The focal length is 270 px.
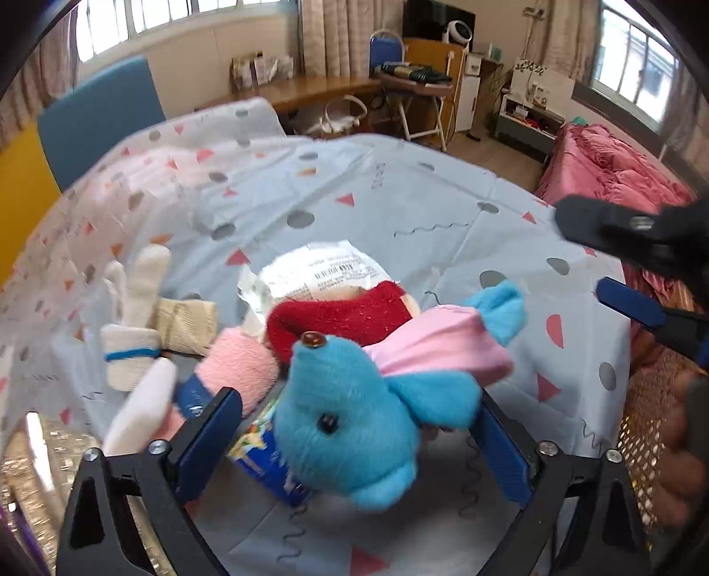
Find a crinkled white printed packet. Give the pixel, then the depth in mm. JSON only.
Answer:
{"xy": [319, 270], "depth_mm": 208}

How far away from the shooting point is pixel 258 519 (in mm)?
133

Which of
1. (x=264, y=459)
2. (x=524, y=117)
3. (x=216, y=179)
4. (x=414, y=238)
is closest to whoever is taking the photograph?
(x=264, y=459)

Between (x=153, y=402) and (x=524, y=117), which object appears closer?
(x=153, y=402)

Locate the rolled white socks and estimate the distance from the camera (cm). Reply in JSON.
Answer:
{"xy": [130, 350], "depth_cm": 15.5}

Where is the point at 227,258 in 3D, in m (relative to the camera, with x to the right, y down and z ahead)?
(-0.130, -0.053, 0.260)

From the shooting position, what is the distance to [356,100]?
2.318ft

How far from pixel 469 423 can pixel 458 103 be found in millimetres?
2013

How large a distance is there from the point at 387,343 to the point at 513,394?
132mm

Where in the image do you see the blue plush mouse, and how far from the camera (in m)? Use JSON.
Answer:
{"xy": [354, 421], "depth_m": 0.096}

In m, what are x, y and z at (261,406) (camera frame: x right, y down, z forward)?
(-0.062, 0.067, 0.171)

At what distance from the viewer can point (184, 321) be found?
19.4 centimetres

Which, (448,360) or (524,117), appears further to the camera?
(524,117)

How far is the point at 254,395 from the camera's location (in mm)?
166

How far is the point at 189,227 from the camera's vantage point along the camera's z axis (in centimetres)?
27.5

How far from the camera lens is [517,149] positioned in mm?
1667

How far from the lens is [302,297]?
0.644ft

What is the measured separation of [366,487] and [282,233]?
0.841ft

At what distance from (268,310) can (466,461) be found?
17.8 cm

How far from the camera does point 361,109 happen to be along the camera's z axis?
0.790 meters
